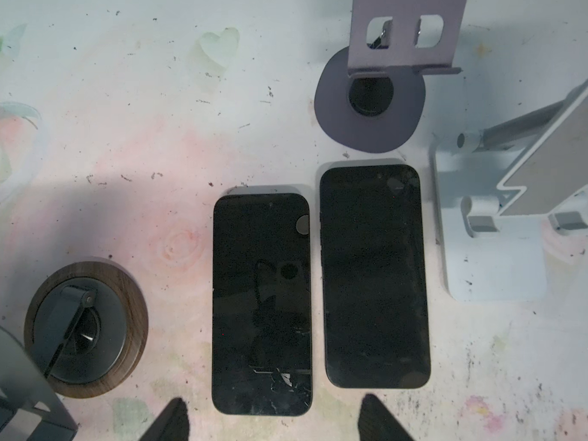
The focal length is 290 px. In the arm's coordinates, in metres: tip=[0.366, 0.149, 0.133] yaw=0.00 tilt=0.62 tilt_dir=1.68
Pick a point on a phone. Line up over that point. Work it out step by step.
Phone: pixel (260, 347)
Going straight down, the gripper lands at: (279, 344)
Gap right in the picture ≈ -0.014 m
Gap up in the picture ≈ -0.002 m
Picture right, in the arm's axes = (cos(yaw), sin(yaw)) = (cos(0.00), sin(0.00)) = (1.000, 0.000)
Picture up, in the arm's axes = (-sin(yaw), cos(yaw)) = (0.000, 1.000)
Move = gap right × picture right + gap up × picture up = -0.014 × (1.000, 0.000) + (-0.002) × (0.000, 1.000) = (-0.014, -0.002) m
New position = tip + move = (0.366, 0.149) + (-0.014, -0.002) = (0.352, 0.147) m
Distance to move = √((-0.014)² + (-0.002)²) = 0.014 m
Lined up already (within 0.02 m)? 0.014 < 0.02, so yes
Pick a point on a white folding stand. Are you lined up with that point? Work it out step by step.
White folding stand: pixel (515, 172)
Going straight down, the gripper lands at: (279, 344)
Gap right in the picture ≈ 0.120 m
Gap up in the picture ≈ 0.091 m
Picture right, in the arm's axes = (cos(yaw), sin(yaw)) = (cos(0.00), sin(0.00)) = (1.000, 0.000)
Picture up, in the arm's axes = (-sin(yaw), cos(yaw)) = (0.000, 1.000)
Move = gap right × picture right + gap up × picture up = 0.120 × (1.000, 0.000) + 0.091 × (0.000, 1.000) = (0.120, 0.091) m
New position = tip + move = (0.366, 0.149) + (0.120, 0.091) = (0.486, 0.240) m
Distance to move = √(0.120² + 0.091²) = 0.151 m
Lined up (within 0.02 m)? 0.151 ≥ 0.02, so no
